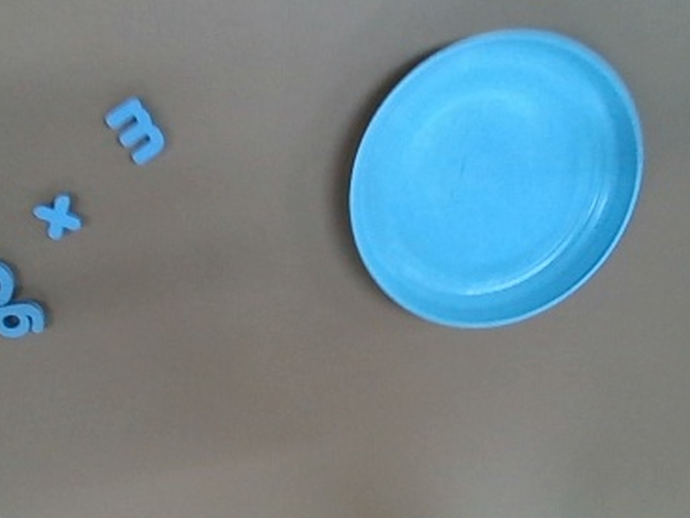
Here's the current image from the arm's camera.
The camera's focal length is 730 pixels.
Prompt: What's the 3D distance the surface at (411, 226) to the surface at (516, 280) (cm)? Leave out the unit.
Response: 8.9

Prompt: What's the 3D distance the surface at (164, 203) to the surface at (60, 132) (cm)? Leave out the unit.
Response: 7.8

Prompt: What's the 3D distance the surface at (533, 107) to the surface at (55, 104) (cm)? Leave out the unit.
Response: 30.6

Prompt: Would you say the surface at (533, 107) lies more than 80 cm from where the camera is? (Y/N)
Response: N

